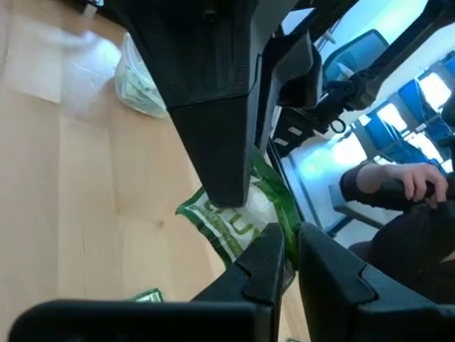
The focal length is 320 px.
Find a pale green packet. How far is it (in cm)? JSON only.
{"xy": [231, 226], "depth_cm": 10.9}
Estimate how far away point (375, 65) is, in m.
0.717
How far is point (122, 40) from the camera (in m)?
0.429
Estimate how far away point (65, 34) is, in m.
0.359
